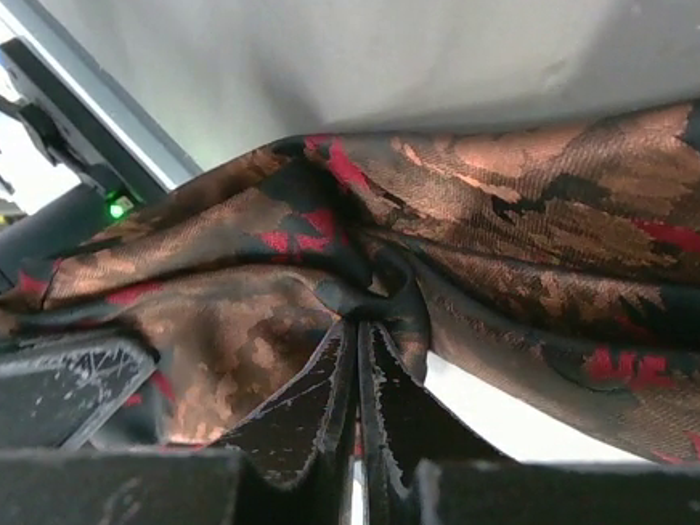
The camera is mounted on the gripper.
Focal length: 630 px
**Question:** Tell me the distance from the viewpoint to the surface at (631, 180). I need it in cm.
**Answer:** Depth: 7.9 cm.

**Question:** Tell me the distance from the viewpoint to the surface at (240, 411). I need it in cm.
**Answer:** Depth: 14.9 cm.

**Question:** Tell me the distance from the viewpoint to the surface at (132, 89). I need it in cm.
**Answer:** Depth: 21.6 cm.

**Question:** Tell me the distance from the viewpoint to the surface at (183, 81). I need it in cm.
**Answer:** Depth: 17.9 cm.

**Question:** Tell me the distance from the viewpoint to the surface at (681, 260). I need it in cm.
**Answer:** Depth: 8.2 cm.

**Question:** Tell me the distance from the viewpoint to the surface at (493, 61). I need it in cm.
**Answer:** Depth: 8.9 cm.

